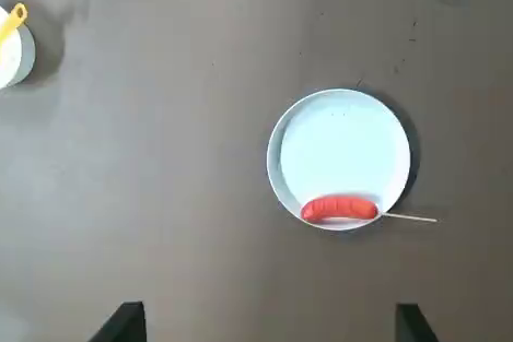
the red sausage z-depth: 54.1 centimetres
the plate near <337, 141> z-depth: 55.5 centimetres
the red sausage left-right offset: 7.8 centimetres to the right
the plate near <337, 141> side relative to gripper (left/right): right
